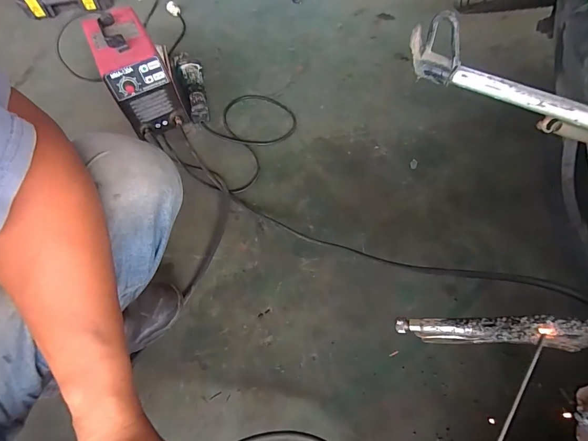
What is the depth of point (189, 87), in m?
0.897
